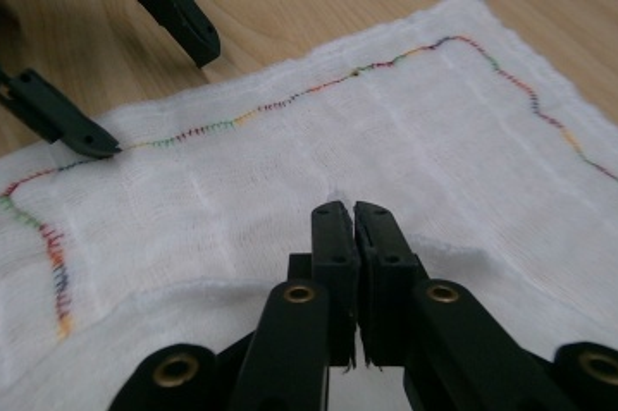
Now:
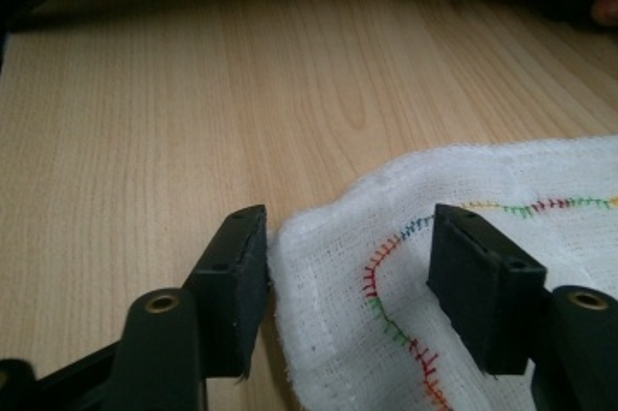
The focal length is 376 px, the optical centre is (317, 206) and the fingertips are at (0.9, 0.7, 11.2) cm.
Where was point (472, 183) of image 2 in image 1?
[129, 131]
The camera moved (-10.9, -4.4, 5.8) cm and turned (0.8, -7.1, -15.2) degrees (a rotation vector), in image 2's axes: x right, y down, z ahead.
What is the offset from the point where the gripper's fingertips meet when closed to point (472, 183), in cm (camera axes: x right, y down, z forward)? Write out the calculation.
Same point in image 1: (129, 131)
Lens distortion: small
Corrected for the turn = (129, 131) rotated by (-0.8, 7.1, 15.2) degrees = (208, 102)
Disparity in x = 208 − 472 = -264 px
Pixels from centre = 208 − 317 = -109 px
Depth = (focal length × move right − pixels from centre × move ahead) / disparity = (376 × (-10.9) − (-109) × 5.8) / (-264) = (-4098.4 − (-632.2)) / (-264) = -3466.2 / (-264) = 13.1 cm
Right of the camera = (x − centre x) × depth / focal length = (472 − 317) × 13.1 / 376 = 5.4 cm
Down from the camera = (y − centre y) × depth / focal length = (183 − 206) × 13.1 / 376 = -0.8 cm
From the fingertips = (right, down, depth) − fingertips = (5.4, -0.8, 13.1) − (0.9, 0.7, 11.2) = (4.5, -1.5, 1.9) cm
Would closing now pinch that exact spot? no
